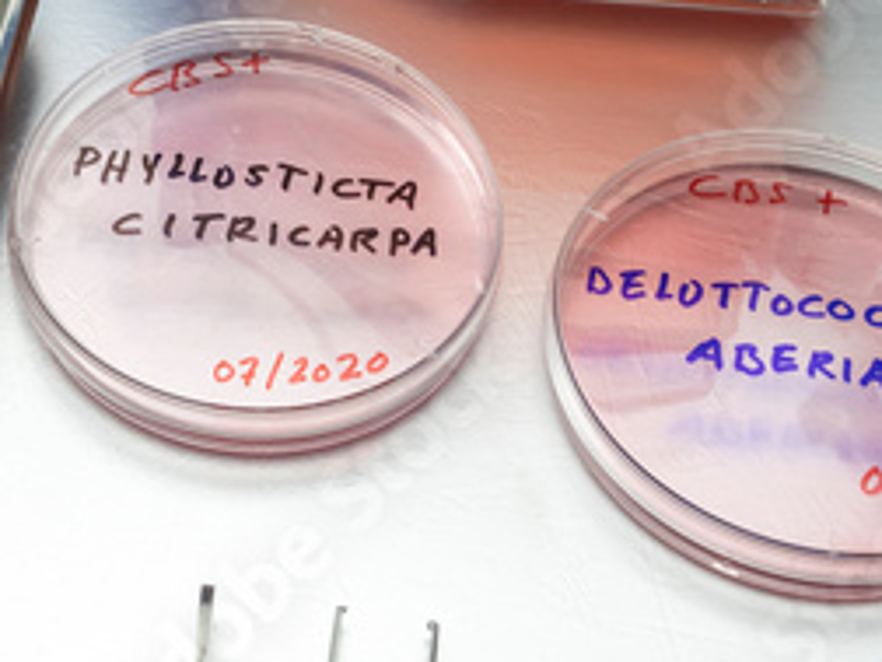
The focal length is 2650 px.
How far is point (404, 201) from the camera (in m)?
0.501
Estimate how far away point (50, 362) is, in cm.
48.5
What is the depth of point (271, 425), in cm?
46.5
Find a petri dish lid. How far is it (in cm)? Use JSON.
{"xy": [257, 236], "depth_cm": 49.6}
